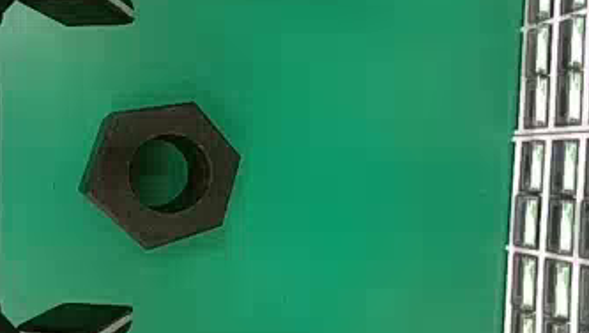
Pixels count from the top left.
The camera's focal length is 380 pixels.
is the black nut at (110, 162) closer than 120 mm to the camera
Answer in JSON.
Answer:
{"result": false}
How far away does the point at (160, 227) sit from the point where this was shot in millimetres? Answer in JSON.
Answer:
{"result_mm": 247}
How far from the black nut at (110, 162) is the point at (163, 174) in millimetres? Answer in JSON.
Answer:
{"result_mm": 59}
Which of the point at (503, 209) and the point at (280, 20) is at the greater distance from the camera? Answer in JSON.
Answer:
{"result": "point at (503, 209)"}
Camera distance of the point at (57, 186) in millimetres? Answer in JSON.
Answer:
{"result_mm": 265}
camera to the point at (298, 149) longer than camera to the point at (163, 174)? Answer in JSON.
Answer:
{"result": true}
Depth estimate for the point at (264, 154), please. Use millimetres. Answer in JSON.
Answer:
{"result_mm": 340}
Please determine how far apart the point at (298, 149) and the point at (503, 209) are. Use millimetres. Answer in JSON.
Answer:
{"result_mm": 357}
